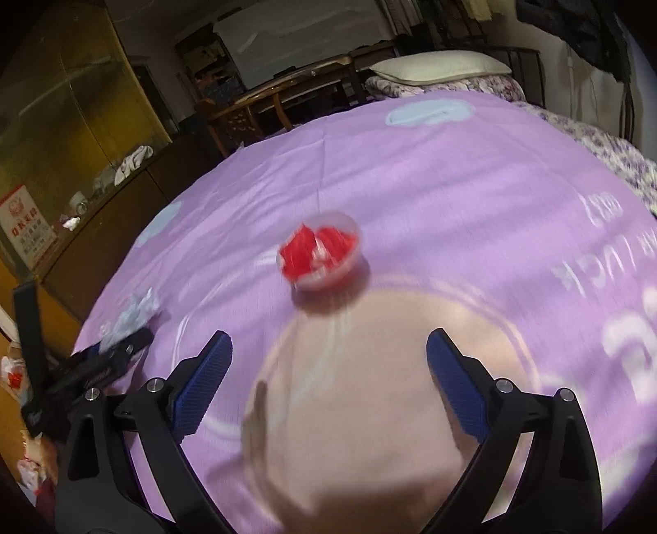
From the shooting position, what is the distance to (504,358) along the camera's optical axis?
0.09 metres

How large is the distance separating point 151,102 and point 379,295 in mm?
3067

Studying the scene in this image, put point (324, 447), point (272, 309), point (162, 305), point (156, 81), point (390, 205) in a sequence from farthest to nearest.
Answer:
point (156, 81), point (162, 305), point (390, 205), point (272, 309), point (324, 447)

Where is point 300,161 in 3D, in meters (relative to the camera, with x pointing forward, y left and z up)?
(0.345, 0.041, 0.146)

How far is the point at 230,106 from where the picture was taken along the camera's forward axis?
33.90 inches

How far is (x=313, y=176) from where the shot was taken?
29.7 cm

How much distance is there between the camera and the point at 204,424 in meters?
0.12

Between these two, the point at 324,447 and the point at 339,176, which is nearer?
the point at 324,447

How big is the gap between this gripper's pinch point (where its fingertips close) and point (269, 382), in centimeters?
5.0

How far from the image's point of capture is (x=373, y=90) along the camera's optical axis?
3.557 ft

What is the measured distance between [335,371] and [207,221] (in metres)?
0.29

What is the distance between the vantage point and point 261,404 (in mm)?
124

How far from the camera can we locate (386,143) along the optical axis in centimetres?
29.6

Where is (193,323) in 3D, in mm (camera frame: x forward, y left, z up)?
(188, 115, -52)

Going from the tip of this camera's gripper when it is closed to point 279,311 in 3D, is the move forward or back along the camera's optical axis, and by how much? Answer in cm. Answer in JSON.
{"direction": "forward", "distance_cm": 3.9}

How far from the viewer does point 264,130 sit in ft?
4.26

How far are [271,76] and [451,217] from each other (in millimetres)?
3219

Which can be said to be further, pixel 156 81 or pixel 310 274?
pixel 156 81

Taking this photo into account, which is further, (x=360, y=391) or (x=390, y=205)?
(x=390, y=205)

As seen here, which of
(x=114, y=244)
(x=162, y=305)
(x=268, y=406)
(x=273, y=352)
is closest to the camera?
(x=268, y=406)

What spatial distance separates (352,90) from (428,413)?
2918 millimetres

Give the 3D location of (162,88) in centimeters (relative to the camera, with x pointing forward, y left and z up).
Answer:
(183.0, 184.5, 192.7)

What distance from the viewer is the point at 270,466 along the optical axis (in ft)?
0.32

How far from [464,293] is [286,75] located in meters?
1.85

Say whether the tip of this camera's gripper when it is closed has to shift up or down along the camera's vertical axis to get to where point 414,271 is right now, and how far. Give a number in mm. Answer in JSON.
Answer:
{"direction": "up", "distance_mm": 31}

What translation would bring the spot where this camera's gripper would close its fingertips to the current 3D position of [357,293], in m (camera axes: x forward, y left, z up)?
(0.026, -0.016, 0.017)

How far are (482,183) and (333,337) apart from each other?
0.568 ft
